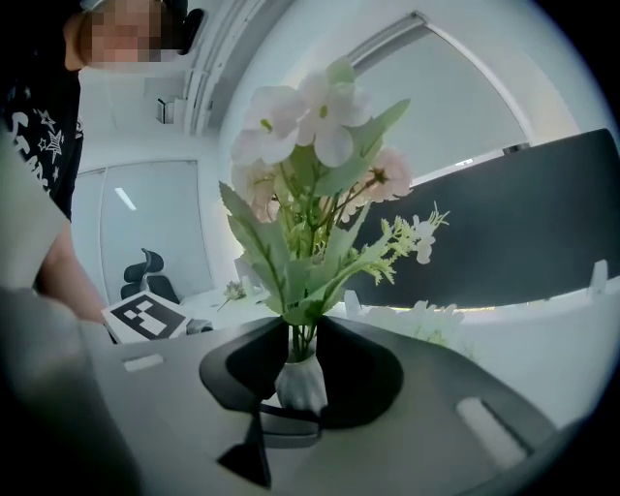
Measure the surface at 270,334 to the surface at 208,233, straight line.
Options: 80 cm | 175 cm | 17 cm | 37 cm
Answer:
175 cm
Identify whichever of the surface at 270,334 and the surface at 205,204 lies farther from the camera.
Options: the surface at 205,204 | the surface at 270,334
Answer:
the surface at 205,204
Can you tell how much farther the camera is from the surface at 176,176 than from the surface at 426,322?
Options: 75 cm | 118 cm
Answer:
118 cm
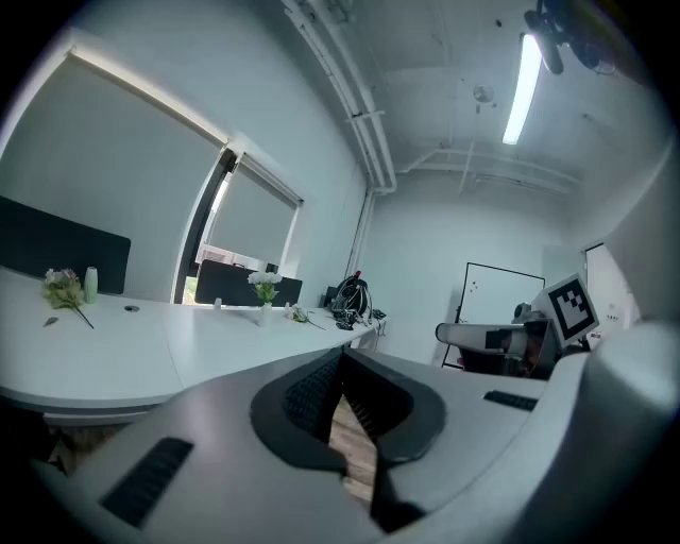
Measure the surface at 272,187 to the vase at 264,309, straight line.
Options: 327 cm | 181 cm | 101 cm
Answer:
101 cm
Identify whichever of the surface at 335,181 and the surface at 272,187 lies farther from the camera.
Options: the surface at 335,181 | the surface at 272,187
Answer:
the surface at 335,181
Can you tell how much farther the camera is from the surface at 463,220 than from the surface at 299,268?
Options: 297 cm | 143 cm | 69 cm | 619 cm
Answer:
69 cm
